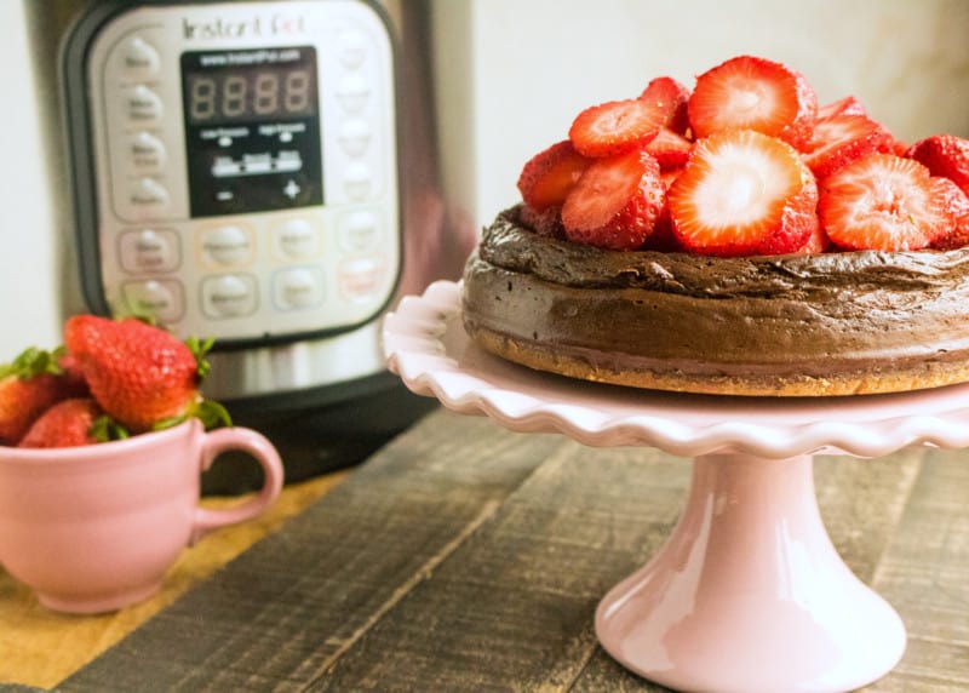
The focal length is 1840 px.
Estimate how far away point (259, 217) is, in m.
0.75
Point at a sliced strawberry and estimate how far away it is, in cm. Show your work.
Location: (744, 196)
Endpoints: (669, 199), (816, 195)
Size in pixels = sqrt((816 - 669)^2 + (199 - 195)^2) = 147 px
True size: about 4.6 cm
Distance from the camera = focal length * true size / size in pixels = 1840 * 4.6 / 147 = 57.6 cm
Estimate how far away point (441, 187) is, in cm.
80.8
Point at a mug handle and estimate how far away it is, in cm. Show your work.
Location: (259, 498)
Endpoints: (194, 543), (254, 431)
Size in pixels = sqrt((254 - 194)^2 + (543 - 431)^2) = 127 px
True size: about 4.9 cm
Distance from the camera = focal length * true size / size in pixels = 1840 * 4.9 / 127 = 71.0 cm
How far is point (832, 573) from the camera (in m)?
0.64
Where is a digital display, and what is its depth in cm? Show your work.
Location: (252, 130)
Endpoints: (251, 49), (253, 211)
Size in pixels = sqrt((253 - 251)^2 + (211 - 49)^2) = 162 px
True size: about 6.5 cm
Distance from the camera = focal length * true size / size in pixels = 1840 * 6.5 / 162 = 73.8 cm
